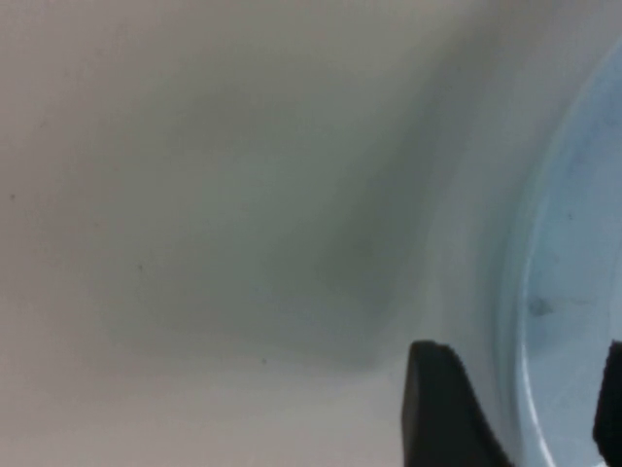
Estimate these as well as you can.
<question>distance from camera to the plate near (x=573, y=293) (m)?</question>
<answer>around 0.140 metres</answer>
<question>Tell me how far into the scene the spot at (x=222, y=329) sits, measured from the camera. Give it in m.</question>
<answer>around 0.130 metres</answer>
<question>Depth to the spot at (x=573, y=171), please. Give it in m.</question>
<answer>around 0.139 metres</answer>
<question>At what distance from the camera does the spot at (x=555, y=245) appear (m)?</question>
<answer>around 0.139 metres</answer>
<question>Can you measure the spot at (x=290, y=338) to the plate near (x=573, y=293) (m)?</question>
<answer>around 0.067 metres</answer>
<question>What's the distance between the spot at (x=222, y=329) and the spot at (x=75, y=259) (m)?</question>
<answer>around 0.034 metres</answer>
